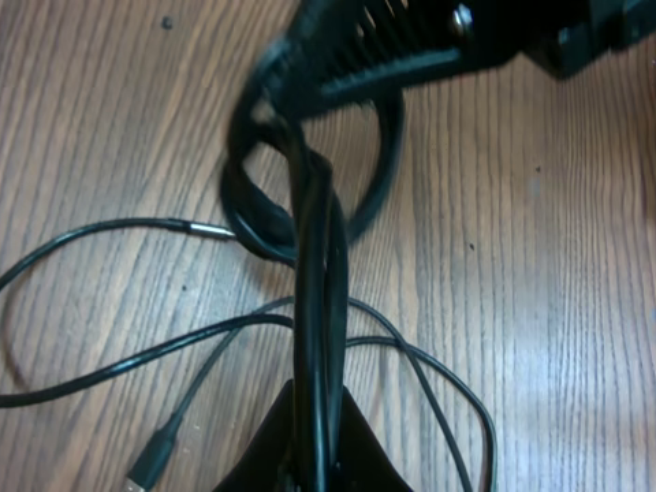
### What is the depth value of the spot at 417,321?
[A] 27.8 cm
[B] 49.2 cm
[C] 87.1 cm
A

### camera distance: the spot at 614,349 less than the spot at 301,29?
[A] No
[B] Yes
A

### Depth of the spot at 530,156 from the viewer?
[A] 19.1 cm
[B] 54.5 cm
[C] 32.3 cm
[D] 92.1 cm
C

